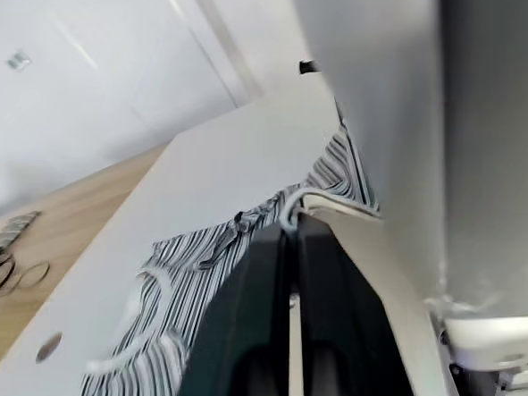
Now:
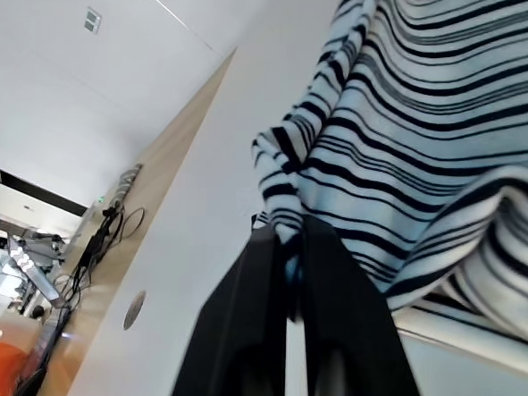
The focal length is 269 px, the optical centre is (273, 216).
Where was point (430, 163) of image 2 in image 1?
hidden
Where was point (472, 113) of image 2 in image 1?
hidden
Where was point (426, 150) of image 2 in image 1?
hidden
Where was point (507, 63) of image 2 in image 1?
hidden
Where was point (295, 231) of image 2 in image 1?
on the gripper
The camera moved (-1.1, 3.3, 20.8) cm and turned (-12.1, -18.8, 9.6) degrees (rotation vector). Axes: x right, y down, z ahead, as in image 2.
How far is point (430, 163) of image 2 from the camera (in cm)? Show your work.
Match in image 1: hidden, so can't triangulate
Estimated depth ≈ 14.0 cm
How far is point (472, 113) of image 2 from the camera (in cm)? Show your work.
Match in image 1: hidden, so can't triangulate
Estimated depth ≈ 14.1 cm
